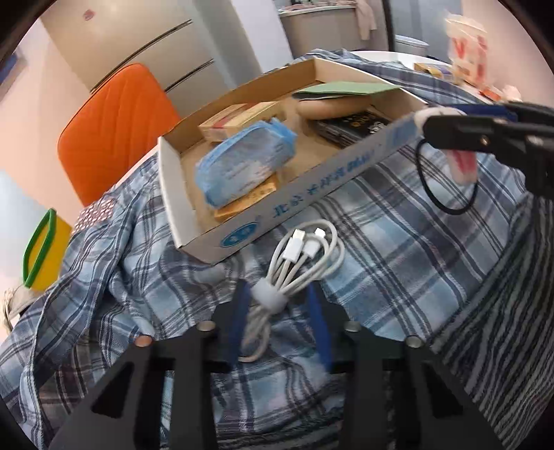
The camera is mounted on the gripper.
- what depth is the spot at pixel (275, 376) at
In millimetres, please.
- about 107 mm
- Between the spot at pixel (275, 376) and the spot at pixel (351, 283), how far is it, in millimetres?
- about 75 mm
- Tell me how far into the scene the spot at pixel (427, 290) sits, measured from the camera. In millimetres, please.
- about 105 mm
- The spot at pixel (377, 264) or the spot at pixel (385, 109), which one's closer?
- the spot at pixel (377, 264)
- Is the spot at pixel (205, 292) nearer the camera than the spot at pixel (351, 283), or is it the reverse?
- the spot at pixel (351, 283)
